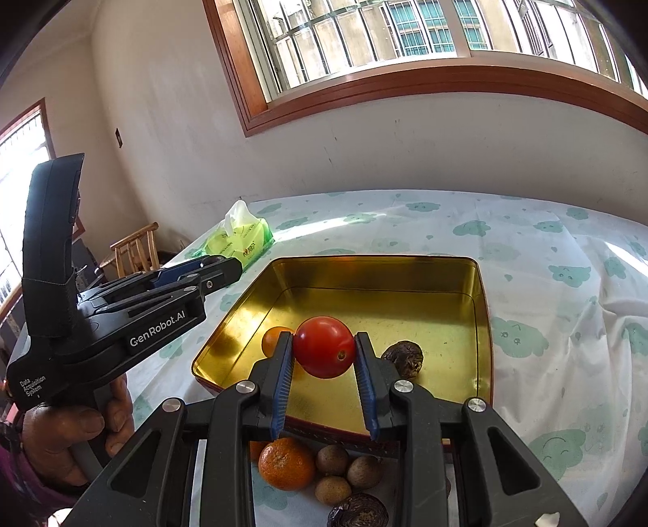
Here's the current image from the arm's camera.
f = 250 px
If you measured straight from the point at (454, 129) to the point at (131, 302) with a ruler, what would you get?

Around 64.6 centimetres.

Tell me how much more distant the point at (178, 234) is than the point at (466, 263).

157.1 centimetres more distance.

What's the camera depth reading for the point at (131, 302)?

The point at (131, 302) sits about 10.3 centimetres away.

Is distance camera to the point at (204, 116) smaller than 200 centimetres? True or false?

true

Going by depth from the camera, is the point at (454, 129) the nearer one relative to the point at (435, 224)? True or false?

false

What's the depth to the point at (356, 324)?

Estimated at 25.3 centimetres.

